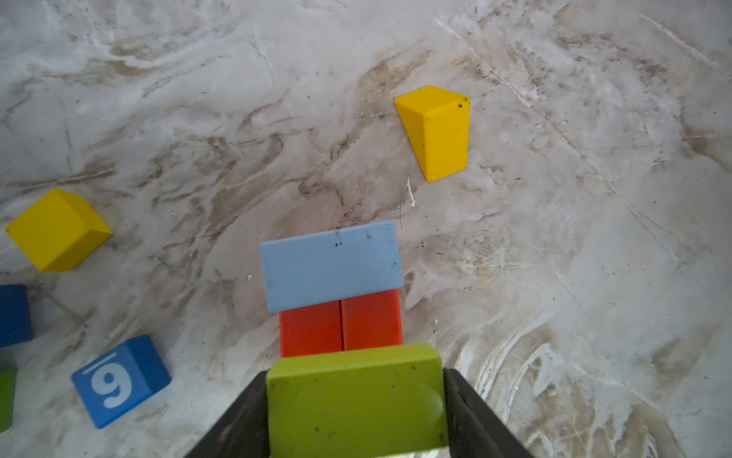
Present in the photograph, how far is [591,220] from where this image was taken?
17.4 centimetres

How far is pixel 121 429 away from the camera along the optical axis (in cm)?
14.2

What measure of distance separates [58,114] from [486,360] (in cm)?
29.5

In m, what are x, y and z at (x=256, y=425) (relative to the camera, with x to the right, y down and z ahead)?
(-0.032, 0.052, 0.078)

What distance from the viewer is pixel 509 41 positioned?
0.601ft

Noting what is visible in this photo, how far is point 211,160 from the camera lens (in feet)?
0.523

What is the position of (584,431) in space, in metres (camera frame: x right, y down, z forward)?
(0.139, 0.110, 0.160)

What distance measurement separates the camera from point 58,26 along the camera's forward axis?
16.1 cm

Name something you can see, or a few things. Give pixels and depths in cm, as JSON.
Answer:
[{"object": "light blue slab", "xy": [333, 265], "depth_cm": 11.3}, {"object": "lime slab", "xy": [357, 408], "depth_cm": 8.4}, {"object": "yellow cube", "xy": [59, 230], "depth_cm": 13.6}]

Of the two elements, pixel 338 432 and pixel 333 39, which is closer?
pixel 338 432

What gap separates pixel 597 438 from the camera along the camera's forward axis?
16.0 cm

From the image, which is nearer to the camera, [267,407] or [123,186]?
[267,407]

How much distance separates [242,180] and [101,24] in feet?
0.422

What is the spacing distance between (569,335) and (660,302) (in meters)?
0.070

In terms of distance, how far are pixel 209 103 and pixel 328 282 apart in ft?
0.451

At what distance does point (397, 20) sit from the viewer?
178 millimetres

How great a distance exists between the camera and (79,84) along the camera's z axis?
0.519ft

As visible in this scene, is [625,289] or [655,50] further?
[655,50]
